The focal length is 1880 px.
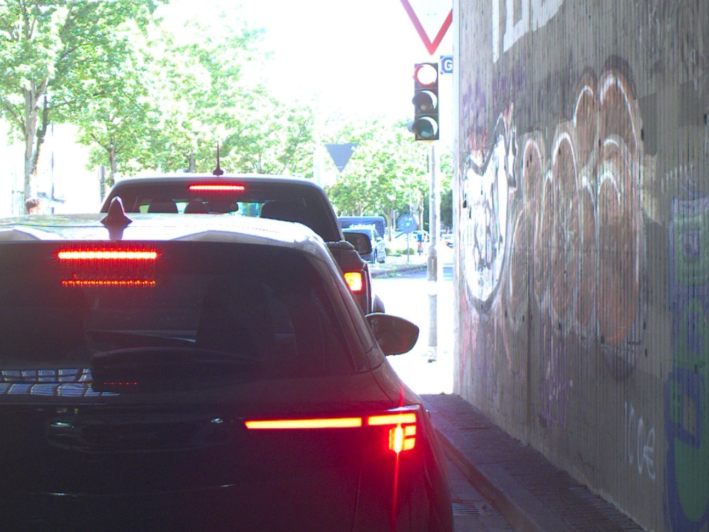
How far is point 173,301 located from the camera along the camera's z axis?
4799 mm

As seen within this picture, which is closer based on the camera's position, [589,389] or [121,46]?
[589,389]

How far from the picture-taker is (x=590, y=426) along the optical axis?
34.2ft

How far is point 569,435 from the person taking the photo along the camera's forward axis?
11.1 metres

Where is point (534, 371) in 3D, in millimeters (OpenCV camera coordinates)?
(1173, 685, 12315)

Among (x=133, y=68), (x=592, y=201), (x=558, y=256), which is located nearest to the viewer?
(x=592, y=201)

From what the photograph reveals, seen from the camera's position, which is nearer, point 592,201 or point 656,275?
point 656,275

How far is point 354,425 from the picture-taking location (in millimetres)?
4363

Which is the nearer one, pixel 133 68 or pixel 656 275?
pixel 656 275

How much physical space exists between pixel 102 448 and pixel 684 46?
4.58 meters

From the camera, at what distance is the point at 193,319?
455 cm

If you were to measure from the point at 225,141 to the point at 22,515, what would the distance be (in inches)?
2953

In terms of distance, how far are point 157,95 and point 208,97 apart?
16.0 metres

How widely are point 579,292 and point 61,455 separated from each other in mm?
6784

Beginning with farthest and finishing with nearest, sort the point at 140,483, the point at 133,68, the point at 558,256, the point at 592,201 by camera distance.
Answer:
1. the point at 133,68
2. the point at 558,256
3. the point at 592,201
4. the point at 140,483

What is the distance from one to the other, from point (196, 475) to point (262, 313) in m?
0.56

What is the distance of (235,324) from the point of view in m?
4.49

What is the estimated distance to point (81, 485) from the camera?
13.9 ft

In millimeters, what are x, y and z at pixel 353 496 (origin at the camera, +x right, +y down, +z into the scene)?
(-4, 531, 4377)

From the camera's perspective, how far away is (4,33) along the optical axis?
59749 mm

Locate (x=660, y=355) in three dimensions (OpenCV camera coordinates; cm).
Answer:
(140, 41, 866)

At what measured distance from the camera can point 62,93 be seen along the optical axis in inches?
2333

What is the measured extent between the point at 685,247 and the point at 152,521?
4363 mm
